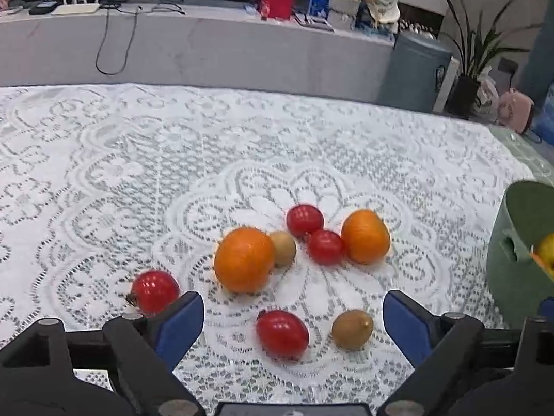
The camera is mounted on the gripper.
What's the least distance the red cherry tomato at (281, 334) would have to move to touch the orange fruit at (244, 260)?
About 0.019 m.
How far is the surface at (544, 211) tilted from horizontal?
About 70 degrees.
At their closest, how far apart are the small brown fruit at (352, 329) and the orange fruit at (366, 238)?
About 0.063 m.
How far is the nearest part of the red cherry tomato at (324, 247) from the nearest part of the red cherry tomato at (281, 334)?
About 0.072 m.
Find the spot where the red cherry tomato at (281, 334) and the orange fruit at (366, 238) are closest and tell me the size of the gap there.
About 0.087 m.
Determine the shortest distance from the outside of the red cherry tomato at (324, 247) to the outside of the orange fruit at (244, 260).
About 0.046 m.
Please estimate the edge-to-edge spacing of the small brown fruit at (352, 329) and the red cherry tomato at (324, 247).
About 0.060 m.
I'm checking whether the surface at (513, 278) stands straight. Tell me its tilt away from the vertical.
About 16 degrees.
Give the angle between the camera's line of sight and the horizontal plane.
About 38 degrees.
